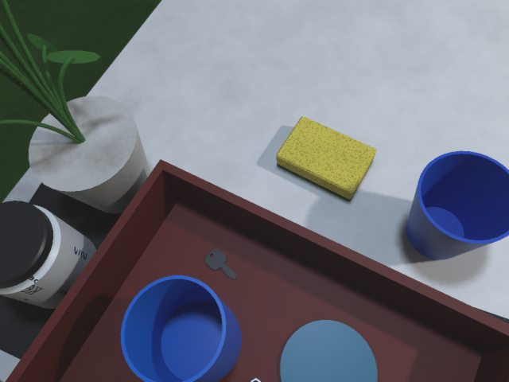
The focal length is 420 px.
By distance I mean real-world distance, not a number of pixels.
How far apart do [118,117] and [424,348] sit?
0.390m

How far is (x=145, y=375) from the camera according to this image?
1.086ft

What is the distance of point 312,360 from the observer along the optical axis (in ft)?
1.360

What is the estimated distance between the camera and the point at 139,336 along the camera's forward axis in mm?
375

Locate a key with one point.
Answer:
(219, 263)

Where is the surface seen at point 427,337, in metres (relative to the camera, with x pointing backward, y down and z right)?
(-0.417, 0.146, 0.173)

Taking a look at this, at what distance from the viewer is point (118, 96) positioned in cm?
58.4

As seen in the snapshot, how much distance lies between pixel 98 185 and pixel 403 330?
33.7 centimetres

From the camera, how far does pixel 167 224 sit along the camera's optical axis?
493 mm

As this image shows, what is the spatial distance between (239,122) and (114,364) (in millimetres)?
319

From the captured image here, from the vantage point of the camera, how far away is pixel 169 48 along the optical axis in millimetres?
613

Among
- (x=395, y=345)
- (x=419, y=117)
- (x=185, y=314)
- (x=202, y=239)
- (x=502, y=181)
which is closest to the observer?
(x=502, y=181)

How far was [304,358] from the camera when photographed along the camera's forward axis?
41.6 cm

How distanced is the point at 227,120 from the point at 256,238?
16.9 cm

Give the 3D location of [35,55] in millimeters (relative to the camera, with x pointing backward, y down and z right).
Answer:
(-1928, -625, -1010)

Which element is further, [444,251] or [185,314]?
[185,314]

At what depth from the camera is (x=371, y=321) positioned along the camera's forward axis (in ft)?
1.406

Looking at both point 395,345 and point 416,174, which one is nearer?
point 395,345
